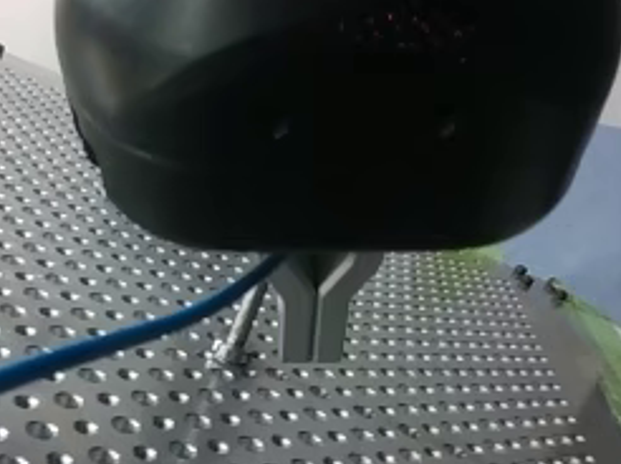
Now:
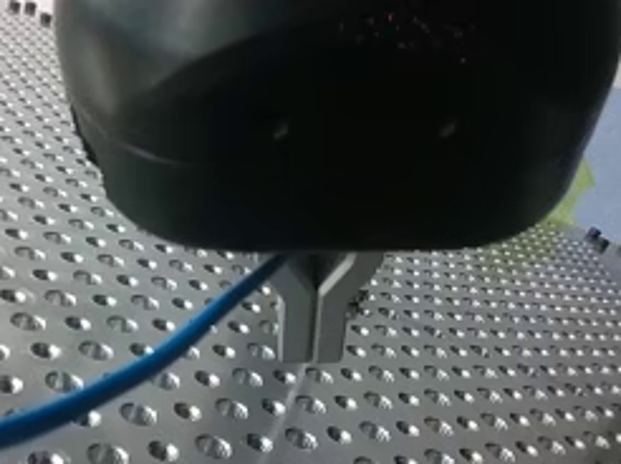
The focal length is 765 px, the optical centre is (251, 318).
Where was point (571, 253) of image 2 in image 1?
[492, 294]
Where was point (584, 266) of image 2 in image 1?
[502, 307]
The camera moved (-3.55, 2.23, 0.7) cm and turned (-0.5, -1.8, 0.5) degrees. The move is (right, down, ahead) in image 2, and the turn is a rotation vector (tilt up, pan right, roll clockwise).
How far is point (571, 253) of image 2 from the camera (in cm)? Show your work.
Match in image 1: (492, 294)
Lens distortion: small
Corrected for the turn = (492, 294) rotated by (0.5, 1.8, -0.5) degrees = (519, 285)
Shift in x = 519 - 571 = -52 px
Pixels from centre = 519 - 251 = 268 px
Depth = (focal length * move right - pixels from centre * move ahead) / shift = (765 * (-3.55) - 268 * 0.7) / (-52) = (-2715.75 - 187.6) / (-52) = -2903.35 / (-52) = 55.8 cm
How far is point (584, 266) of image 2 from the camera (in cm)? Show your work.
Match in image 1: (502, 307)
Lens distortion: small
Corrected for the turn = (502, 307) rotated by (0.5, 1.8, -0.5) degrees = (529, 298)
Shift in x = 529 - 584 = -55 px
Pixels from centre = 529 - 251 = 278 px
Depth = (focal length * move right - pixels from centre * move ahead) / shift = (765 * (-3.55) - 278 * 0.7) / (-55) = (-2715.75 - 194.6) / (-55) = -2910.35 / (-55) = 52.9 cm
